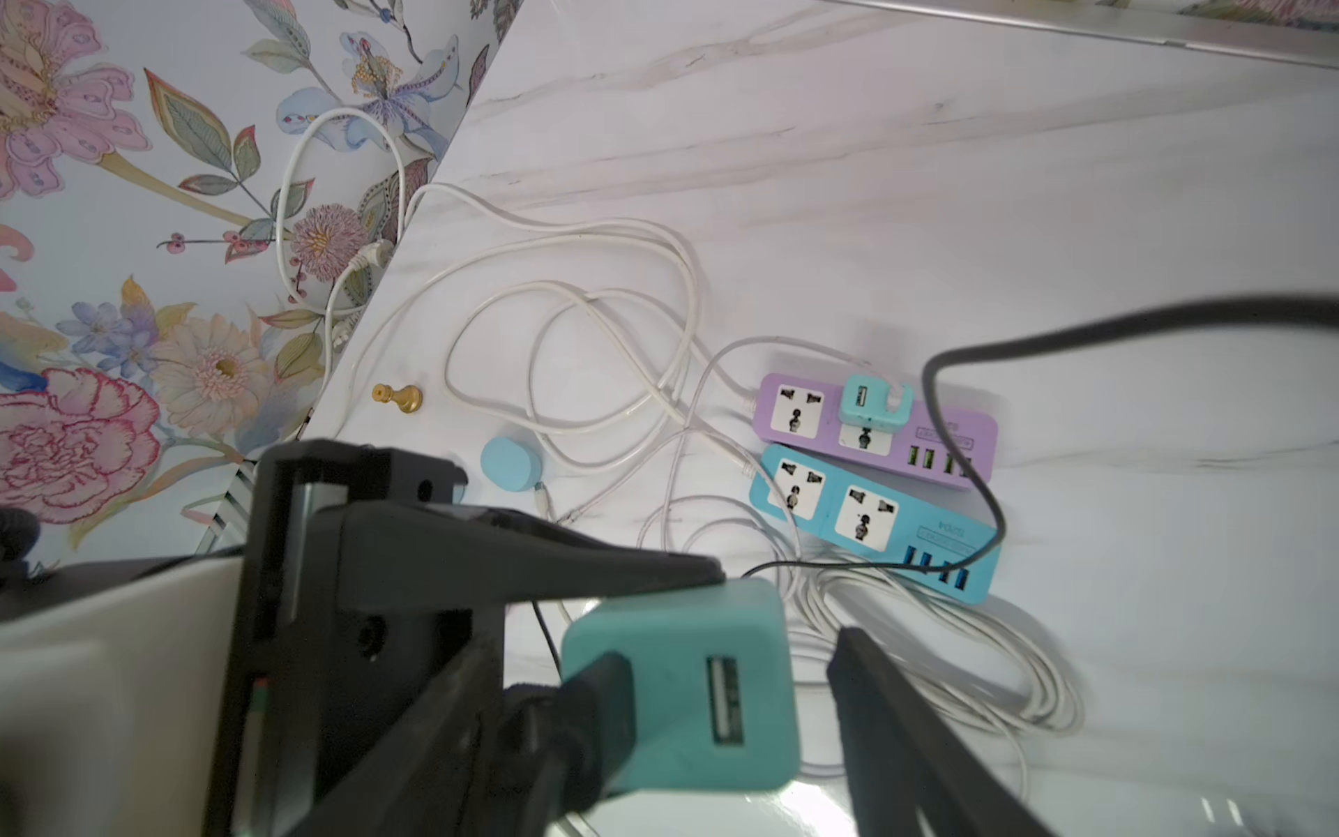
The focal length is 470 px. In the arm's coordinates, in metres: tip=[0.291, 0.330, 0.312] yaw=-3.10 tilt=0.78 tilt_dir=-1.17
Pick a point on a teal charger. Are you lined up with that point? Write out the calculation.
Teal charger: pixel (704, 646)
Where the gripper would land if lowered straight down: (658, 667)
Offset right in the picture ≈ 0.010 m
Offset up in the picture ≈ 0.005 m
Picture right, in the arm's axes = (cos(yaw), sin(yaw)) = (cos(-3.10), sin(-3.10)) = (-0.999, -0.042)
Picture up, in the arm's axes = (-sin(yaw), cos(yaw)) = (0.042, -0.999)
Move = offset right × picture right + offset up × picture up = 0.010 × (-0.999, -0.042) + 0.005 × (0.042, -0.999) = (-0.010, -0.005) m
Goal = tip + move = (0.291, 0.330) + (-0.010, -0.005) = (0.281, 0.325) m
Length of the move = √((-0.010)² + (-0.005)²) = 0.011 m
Lined up (within 0.02 m)? 0.011 < 0.02, so yes
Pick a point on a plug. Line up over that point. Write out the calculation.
Plug: pixel (872, 408)
Where the gripper would land if lowered straight down: (658, 667)
Offset right in the picture ≈ 0.069 m
Offset up in the picture ≈ 0.098 m
Picture right, in the arm's axes = (cos(yaw), sin(yaw)) = (cos(-3.10), sin(-3.10)) = (-0.999, -0.042)
Picture up, in the arm's axes = (-sin(yaw), cos(yaw)) = (0.042, -0.999)
Move = offset right × picture right + offset up × picture up = 0.069 × (-0.999, -0.042) + 0.098 × (0.042, -0.999) = (-0.065, -0.101) m
Goal = tip + move = (0.291, 0.330) + (-0.065, -0.101) = (0.226, 0.229) m
Length of the move = √((-0.065)² + (-0.101)²) = 0.120 m
Lined up before moving (within 0.02 m)? 0.120 ≥ 0.02, so no
